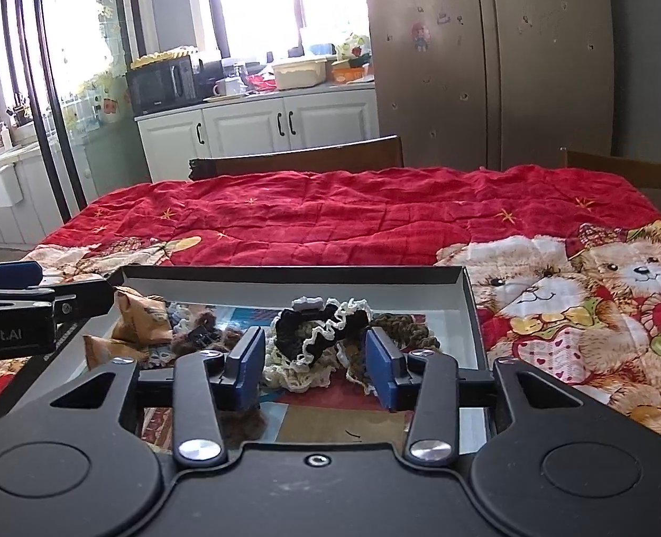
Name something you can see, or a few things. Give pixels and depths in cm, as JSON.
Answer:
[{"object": "shallow box", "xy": [470, 309], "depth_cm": 26.0}, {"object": "quilt", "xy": [361, 219], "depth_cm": 46.7}]

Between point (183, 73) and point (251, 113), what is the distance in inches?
17.59

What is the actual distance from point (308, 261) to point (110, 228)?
0.36m

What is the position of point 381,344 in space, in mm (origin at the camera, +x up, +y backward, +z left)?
(-23, -115, -15)

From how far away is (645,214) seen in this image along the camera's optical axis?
1.216 ft

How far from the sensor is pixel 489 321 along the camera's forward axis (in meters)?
0.29

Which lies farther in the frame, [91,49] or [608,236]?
[91,49]

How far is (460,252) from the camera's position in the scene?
38.2 centimetres

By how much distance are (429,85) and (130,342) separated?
1.27 m

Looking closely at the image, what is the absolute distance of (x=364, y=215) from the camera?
1.545 feet

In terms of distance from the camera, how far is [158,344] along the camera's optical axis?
277 mm

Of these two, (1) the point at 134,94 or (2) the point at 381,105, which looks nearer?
(2) the point at 381,105

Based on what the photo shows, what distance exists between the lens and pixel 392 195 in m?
0.52

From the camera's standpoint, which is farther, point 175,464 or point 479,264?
point 479,264

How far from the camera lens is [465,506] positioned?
1.80 inches

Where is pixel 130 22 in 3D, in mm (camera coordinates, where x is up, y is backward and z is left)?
(1489, -1844, 1224)

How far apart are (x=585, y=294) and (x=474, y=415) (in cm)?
19.1

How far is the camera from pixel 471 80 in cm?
117.9
